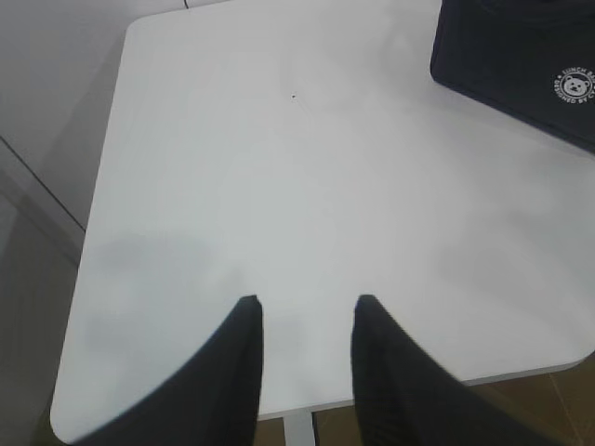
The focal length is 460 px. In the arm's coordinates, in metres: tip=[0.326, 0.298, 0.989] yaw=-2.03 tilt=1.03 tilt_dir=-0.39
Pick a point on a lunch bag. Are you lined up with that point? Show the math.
Lunch bag: at (521, 56)
Going straight down, the gripper lands: below the picture
Offset right in the picture ~ 0.166 m
Offset up in the picture ~ 0.289 m
Picture right, in the arm's axes = (cos(yaw), sin(yaw)) = (cos(-2.03), sin(-2.03)) = (-0.443, -0.896)
Picture up, in the arm's axes = (-sin(yaw), cos(yaw)) = (0.896, -0.443)
Move = offset right * picture right + offset up * picture up = 0.166 * (-0.443, -0.896) + 0.289 * (0.896, -0.443) = (0.185, -0.277) m
Goal = tip + move = (0.326, 0.298) + (0.185, -0.277) = (0.511, 0.021) m
Distance to move = sqrt(0.185**2 + (-0.277)**2) = 0.333 m
Lined up (within 0.02 m)? 0.333 >= 0.02, so no
